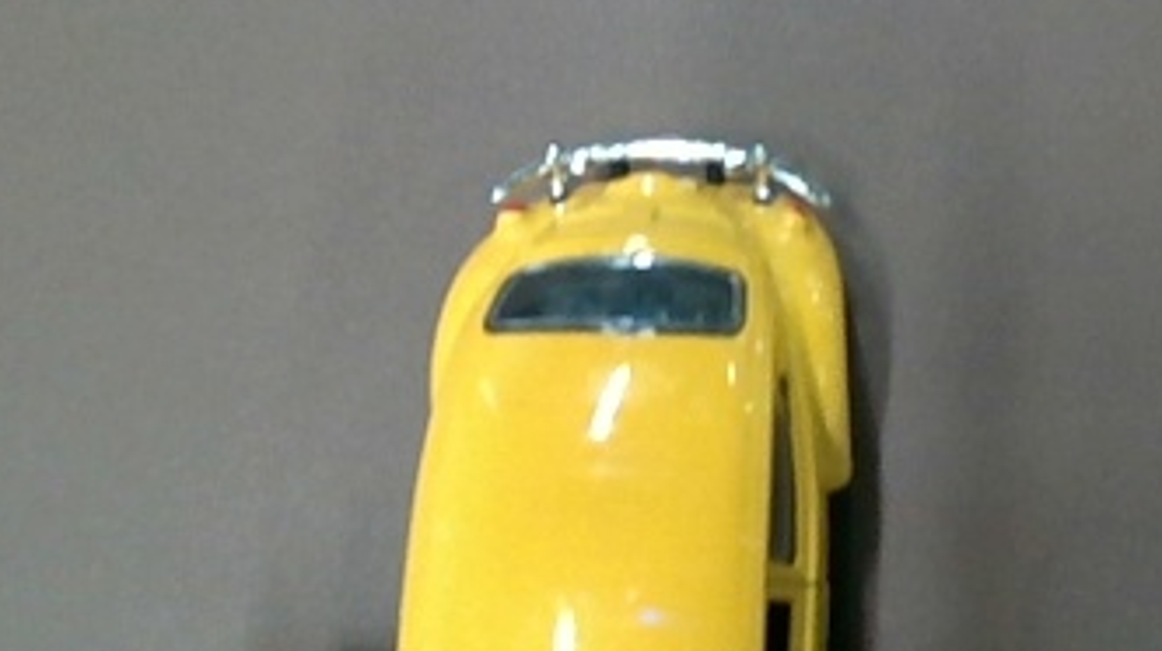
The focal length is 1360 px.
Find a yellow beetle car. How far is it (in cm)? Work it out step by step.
Location: (638, 446)
Edge pixels: (404, 588), (824, 592)
Apparent span = √((824 - 404)² + (592 - 588)²) = 420 px
Actual span ≈ 4.1 cm
Depth = focal length · actual span / apparent span = 1360 · 4.1 / 420 = 13.3 cm
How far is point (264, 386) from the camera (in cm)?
16.5
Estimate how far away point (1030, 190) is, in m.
0.163
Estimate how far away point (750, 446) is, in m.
0.130
